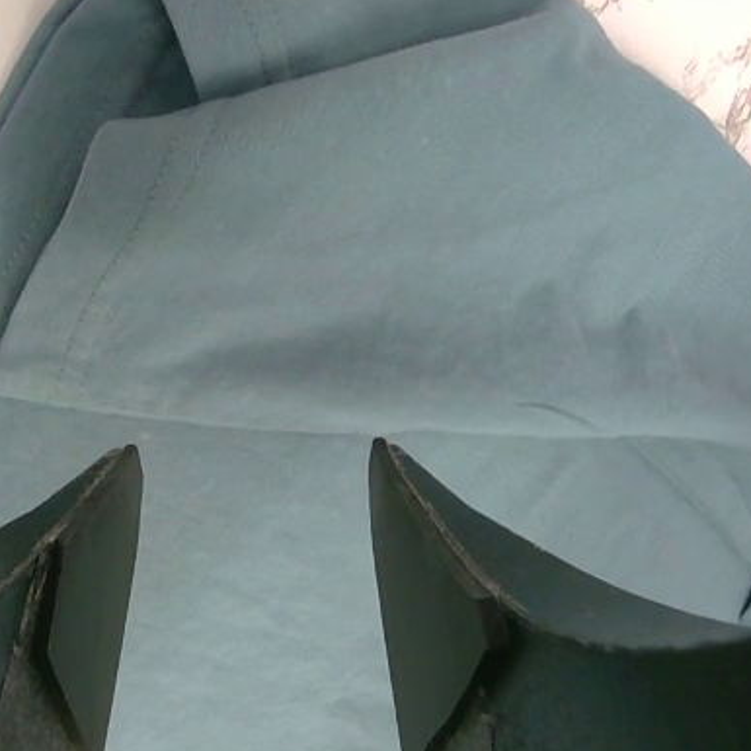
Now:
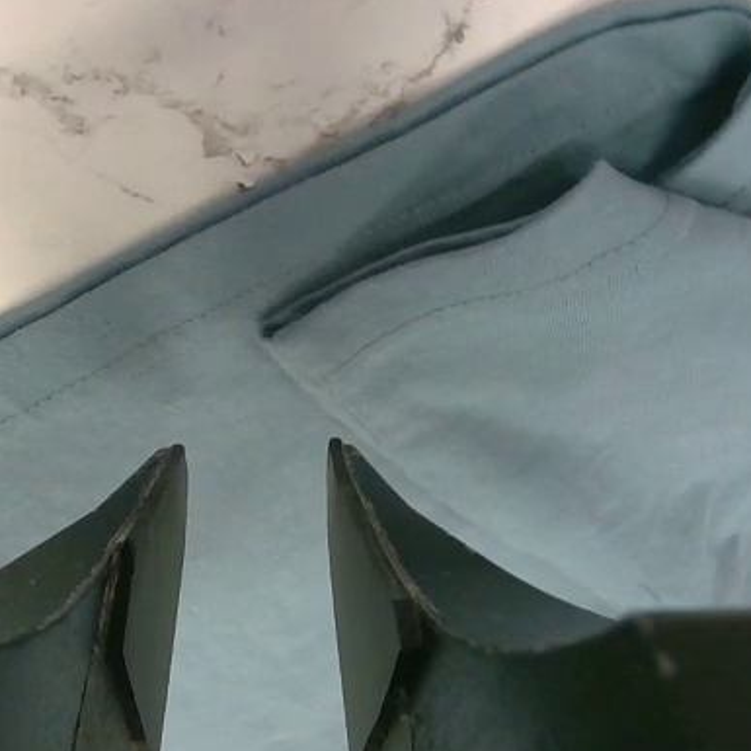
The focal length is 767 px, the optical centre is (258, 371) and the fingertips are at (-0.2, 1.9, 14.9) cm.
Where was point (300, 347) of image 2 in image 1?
[17, 379]
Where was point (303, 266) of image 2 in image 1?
out of view
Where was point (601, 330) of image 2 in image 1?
[241, 231]
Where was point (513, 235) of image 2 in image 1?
[70, 214]
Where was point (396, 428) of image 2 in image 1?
[160, 395]
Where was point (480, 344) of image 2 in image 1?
[155, 298]
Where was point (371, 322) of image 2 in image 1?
[52, 332]
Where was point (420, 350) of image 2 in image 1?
[117, 330]
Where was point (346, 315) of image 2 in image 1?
[25, 339]
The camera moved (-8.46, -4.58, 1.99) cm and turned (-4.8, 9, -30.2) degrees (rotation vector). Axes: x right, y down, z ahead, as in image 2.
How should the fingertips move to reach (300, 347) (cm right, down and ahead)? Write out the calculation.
Same point in image 1: (17, 379)
Lens distortion: small
Without the rotation = (17, 379) rotated by (4.8, -9, 30.2) degrees = (-72, 152)
Disparity in x = -72 - 300 = -372 px
Pixels from centre = -72 - 258 = -330 px
Depth = (focal length * move right - pixels from centre * move ahead) / disparity = (767 * (-8.46) - (-330) * 1.99) / (-372) = (-6488.82 - (-656.7)) / (-372) = -5832.12 / (-372) = 15.7 cm
Right of the camera = (x - centre x) * depth / focal length = (300 - 258) * 15.7 / 767 = 0.9 cm
Down from the camera = (y - centre y) * depth / focal length = (347 - 371) * 15.7 / 767 = -0.5 cm
Offset = (right, down, depth) - fingertips = (0.9, -0.5, 15.7) - (-0.2, 1.9, 14.9) = (1.1, -2.4, 0.8) cm
Between the fingers? no
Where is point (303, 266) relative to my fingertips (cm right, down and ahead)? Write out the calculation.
Same point in image 1: out of view, so can't triangulate
Depth ≈ 15.1 cm
Right of the camera = (x - centre x) * depth / focal length = (303 - 258) * 15.1 / 767 = 0.9 cm
Down from the camera = (y - centre y) * depth / focal length = (266 - 371) * 15.1 / 767 = -2.1 cm
Offset = (right, down, depth) - fingertips = (0.9, -2.1, 15.1) - (-0.2, 1.9, 14.9) = (1.1, -4.0, 0.2) cm
Between the fingers? no
